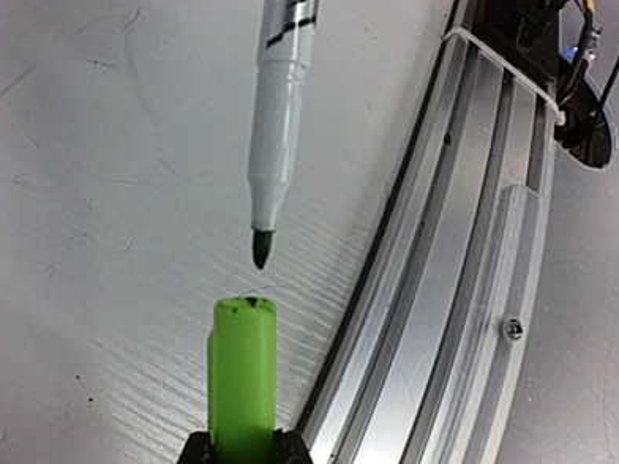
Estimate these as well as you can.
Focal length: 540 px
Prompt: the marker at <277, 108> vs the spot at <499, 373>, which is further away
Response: spot at <499, 373>

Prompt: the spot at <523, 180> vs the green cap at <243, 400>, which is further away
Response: spot at <523, 180>

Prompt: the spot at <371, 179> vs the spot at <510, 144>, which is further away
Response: spot at <510, 144>

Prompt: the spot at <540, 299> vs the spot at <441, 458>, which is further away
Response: spot at <540, 299>

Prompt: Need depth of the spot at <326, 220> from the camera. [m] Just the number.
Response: 0.235

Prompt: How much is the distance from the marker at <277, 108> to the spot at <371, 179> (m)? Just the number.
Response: 0.169

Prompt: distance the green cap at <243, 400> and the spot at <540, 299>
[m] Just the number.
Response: 0.219

